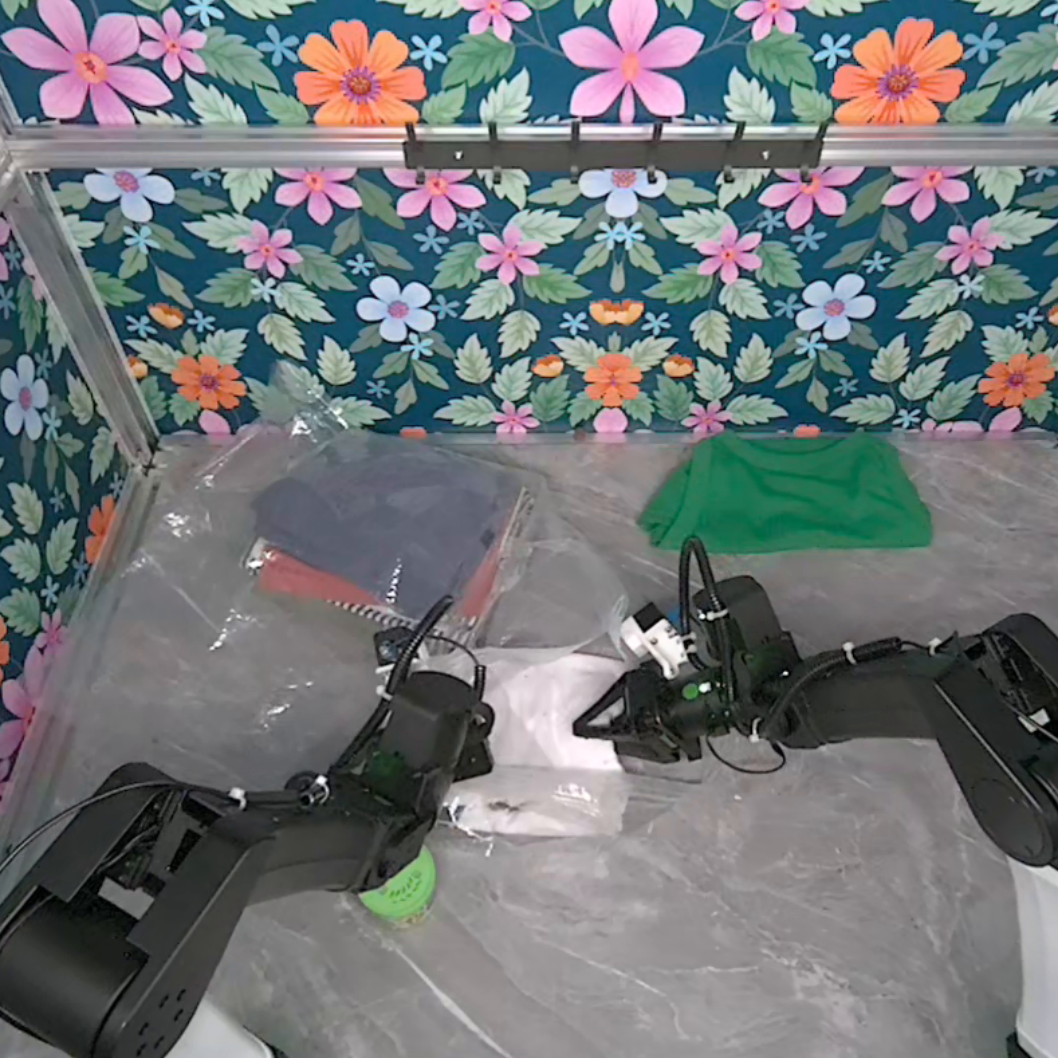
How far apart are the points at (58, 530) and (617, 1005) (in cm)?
77.8
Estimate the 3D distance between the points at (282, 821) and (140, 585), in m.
0.621
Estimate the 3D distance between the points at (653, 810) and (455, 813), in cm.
18.7
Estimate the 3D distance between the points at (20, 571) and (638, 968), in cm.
73.8
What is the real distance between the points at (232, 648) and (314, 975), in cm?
35.1
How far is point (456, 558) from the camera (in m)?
0.987
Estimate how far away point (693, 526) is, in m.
1.114
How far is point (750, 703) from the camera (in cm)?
80.9
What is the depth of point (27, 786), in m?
0.992
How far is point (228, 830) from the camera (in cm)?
49.2
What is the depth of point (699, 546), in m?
0.862
